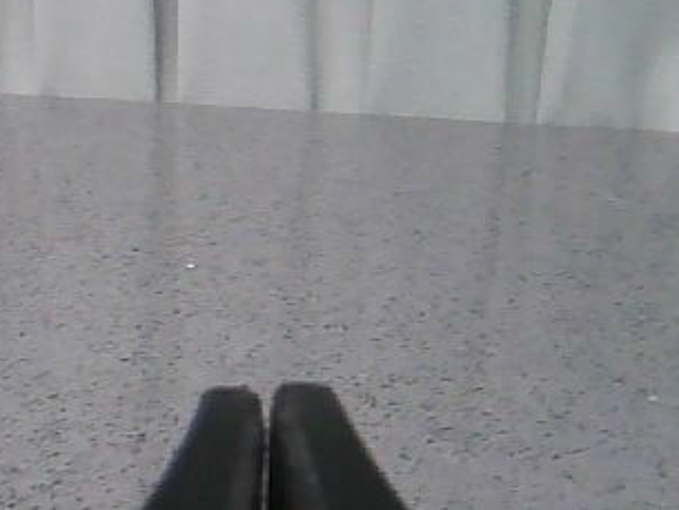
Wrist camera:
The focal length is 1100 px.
is the surface at 67,63 further away than 400 mm from cam
Return a boolean.
Answer: True
How far would I have to move to get from the surface at 341,279 to the surface at 524,462 in a straight line?
Answer: 156 mm
depth from camera for the surface at 341,279
Answer: 513 mm
depth of the surface at 128,508
Answer: 334 mm
how far away is the surface at 128,508 from the surface at 67,63
Answer: 528 mm
If I'm looking through this camera, how far away is the surface at 134,450?
Answer: 364 mm
Quick check: how far is the surface at 622,417 from the surface at 428,286?
Answer: 124 mm
From the camera, how far is the surface at 622,417?
Answer: 414 mm
